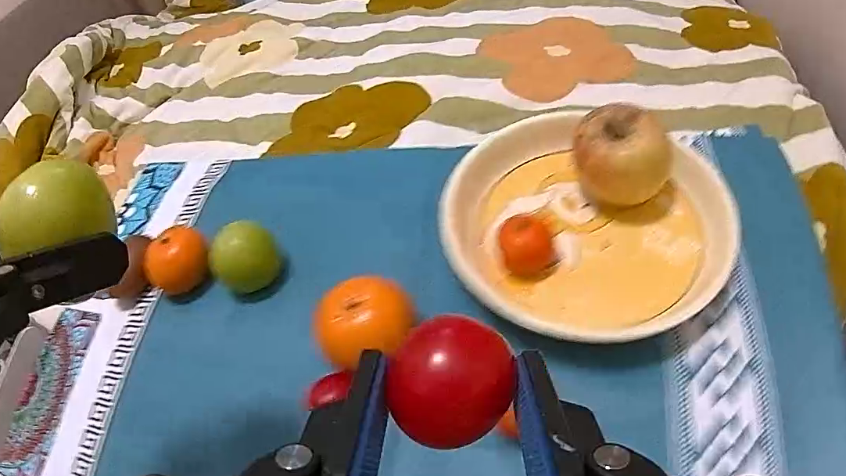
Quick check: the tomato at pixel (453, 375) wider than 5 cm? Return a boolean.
false

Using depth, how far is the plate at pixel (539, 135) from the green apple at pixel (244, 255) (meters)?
0.240

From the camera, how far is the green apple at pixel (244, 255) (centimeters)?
31.4

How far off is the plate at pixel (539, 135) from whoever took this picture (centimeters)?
36.7

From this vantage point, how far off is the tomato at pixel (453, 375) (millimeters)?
99

